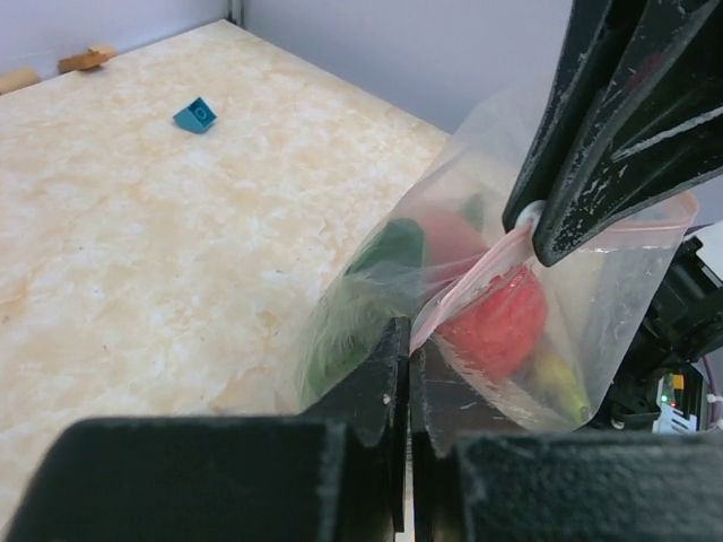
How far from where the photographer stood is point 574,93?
140 millimetres

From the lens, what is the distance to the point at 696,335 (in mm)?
384

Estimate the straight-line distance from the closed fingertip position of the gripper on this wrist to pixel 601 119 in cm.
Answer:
8.4

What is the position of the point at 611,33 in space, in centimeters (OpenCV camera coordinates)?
(7.2, -6.8, 13.2)

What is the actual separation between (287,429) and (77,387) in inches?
16.56

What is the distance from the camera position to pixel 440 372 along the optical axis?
0.10 metres

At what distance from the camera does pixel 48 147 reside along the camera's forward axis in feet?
1.82

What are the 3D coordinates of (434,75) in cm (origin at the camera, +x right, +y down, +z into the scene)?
(11.5, -30.6, 75.2)

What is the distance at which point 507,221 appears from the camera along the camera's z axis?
15.8 centimetres

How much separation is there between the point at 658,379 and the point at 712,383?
0.09m

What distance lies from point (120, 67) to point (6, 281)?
14.61 inches

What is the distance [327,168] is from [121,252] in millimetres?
255

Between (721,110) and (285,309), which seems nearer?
(721,110)

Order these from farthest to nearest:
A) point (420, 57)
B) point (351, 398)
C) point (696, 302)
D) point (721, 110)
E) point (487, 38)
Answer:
1. point (420, 57)
2. point (487, 38)
3. point (696, 302)
4. point (721, 110)
5. point (351, 398)

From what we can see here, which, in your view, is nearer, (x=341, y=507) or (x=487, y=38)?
(x=341, y=507)

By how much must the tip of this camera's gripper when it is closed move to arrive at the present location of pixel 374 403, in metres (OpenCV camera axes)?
(-0.012, 0.004, -0.064)

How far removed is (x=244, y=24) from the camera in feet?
2.88

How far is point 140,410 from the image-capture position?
15.25 inches

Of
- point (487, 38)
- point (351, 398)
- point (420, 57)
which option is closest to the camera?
point (351, 398)

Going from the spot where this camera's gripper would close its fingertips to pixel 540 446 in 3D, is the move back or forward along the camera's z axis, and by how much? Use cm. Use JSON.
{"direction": "back", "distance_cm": 11.7}

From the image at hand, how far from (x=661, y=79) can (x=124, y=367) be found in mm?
411

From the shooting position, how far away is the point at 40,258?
1.512 ft

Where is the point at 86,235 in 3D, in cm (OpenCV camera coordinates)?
(-25.9, -3.4, 48.6)

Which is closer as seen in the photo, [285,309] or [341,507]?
[341,507]

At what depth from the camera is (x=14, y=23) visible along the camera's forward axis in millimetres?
603

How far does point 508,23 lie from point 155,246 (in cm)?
53.4

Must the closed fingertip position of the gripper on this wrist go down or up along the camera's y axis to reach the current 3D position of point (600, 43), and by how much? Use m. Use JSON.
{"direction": "up", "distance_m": 0.085}
